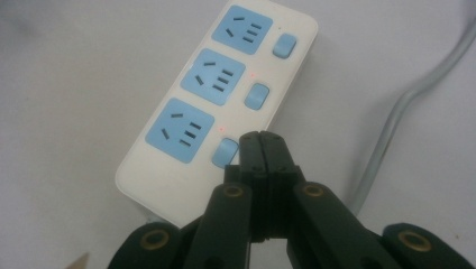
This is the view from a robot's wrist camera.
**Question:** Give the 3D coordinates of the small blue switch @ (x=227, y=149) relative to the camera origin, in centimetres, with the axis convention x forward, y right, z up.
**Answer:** (14.8, -0.6, -0.9)

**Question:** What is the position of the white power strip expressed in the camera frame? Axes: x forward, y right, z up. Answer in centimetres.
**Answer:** (15.7, -1.1, 2.0)

